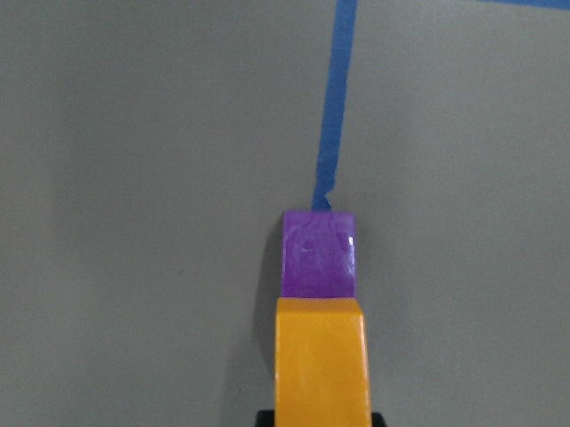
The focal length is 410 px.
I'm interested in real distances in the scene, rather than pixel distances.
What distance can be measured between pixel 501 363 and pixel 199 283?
0.506ft

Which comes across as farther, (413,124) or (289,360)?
(413,124)

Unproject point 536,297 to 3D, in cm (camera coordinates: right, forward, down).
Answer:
(12.2, 20.0, 4.2)

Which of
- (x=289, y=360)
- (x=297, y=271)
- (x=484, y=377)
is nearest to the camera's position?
(x=289, y=360)

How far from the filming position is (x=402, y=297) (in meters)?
0.202

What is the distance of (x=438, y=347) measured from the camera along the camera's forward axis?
0.203 m

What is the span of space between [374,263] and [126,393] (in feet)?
0.460

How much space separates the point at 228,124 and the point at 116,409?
154 millimetres

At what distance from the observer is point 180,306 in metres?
0.204

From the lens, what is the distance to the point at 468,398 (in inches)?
8.03

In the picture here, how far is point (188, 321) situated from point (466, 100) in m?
0.172

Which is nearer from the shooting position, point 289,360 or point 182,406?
point 289,360

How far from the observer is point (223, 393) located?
20.6cm

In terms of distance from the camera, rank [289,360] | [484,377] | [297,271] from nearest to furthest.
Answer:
[289,360] < [297,271] < [484,377]

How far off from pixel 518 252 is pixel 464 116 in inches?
2.78

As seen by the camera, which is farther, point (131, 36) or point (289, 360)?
point (131, 36)

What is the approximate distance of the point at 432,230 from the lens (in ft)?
0.654

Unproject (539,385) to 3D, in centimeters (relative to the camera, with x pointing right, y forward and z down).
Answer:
(12.5, 20.3, 8.6)

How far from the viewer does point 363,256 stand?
201 mm

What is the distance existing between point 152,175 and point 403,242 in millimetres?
126

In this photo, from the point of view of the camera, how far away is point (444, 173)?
0.648ft

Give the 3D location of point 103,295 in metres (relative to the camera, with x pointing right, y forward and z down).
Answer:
(-0.091, 0.205, 0.042)

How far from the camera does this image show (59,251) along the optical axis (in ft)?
0.668
